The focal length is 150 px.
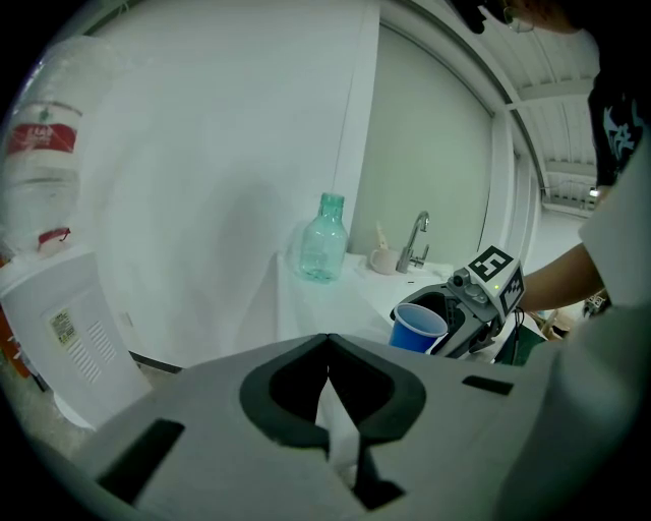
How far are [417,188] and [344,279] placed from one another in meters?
0.697

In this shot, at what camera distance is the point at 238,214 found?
0.452 metres

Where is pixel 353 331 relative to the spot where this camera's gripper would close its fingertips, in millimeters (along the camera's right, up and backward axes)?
(40, -70, -136)

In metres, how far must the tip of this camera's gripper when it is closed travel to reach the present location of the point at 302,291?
0.248

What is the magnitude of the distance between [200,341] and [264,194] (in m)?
0.690

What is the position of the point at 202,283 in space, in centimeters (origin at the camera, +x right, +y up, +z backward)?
(-45.2, -8.9, -47.8)

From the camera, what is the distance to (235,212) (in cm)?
44.7

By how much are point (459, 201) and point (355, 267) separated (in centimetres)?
101.4

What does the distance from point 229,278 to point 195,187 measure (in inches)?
13.09

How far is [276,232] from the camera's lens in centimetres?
50.0

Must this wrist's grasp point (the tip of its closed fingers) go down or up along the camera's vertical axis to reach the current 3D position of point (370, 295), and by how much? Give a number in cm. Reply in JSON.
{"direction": "down", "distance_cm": 5.3}

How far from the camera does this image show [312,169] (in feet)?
1.540

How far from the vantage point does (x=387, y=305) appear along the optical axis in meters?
0.410

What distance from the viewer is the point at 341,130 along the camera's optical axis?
0.447 m

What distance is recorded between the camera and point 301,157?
1.472ft

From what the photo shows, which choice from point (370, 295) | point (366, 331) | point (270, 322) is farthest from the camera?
point (270, 322)

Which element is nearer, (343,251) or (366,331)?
(366,331)

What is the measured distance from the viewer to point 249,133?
38.3 centimetres

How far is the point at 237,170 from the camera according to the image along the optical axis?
41.1 centimetres

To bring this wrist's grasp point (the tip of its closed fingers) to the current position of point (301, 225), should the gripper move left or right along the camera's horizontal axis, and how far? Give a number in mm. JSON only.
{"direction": "left", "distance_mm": 89}

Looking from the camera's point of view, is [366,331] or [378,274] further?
[378,274]

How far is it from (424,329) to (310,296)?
23.2 cm

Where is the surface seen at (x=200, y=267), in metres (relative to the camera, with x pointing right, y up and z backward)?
(-0.444, -0.027, -0.461)

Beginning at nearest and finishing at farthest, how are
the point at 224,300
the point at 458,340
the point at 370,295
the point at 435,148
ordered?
1. the point at 458,340
2. the point at 370,295
3. the point at 224,300
4. the point at 435,148

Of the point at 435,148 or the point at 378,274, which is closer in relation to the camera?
the point at 378,274

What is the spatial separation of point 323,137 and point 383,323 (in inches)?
22.76

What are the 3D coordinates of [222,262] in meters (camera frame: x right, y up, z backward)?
(-0.360, -0.009, -0.478)
